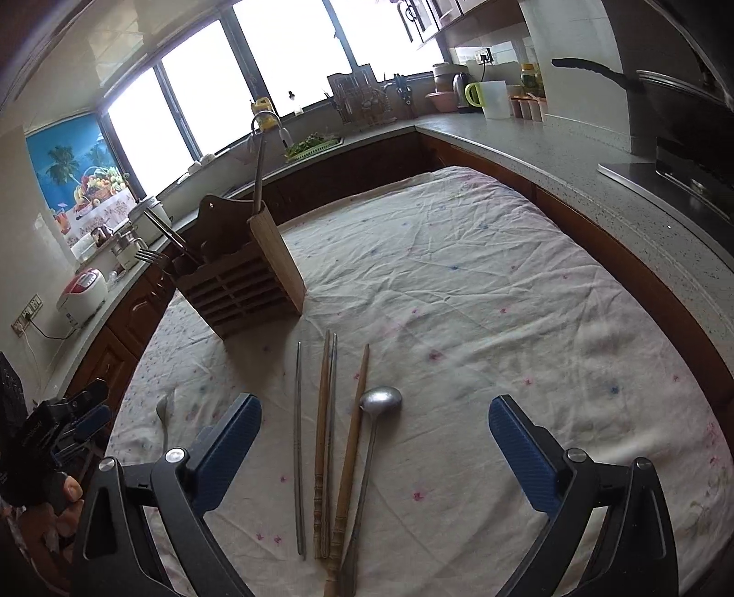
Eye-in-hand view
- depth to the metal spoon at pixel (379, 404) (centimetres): 22.7
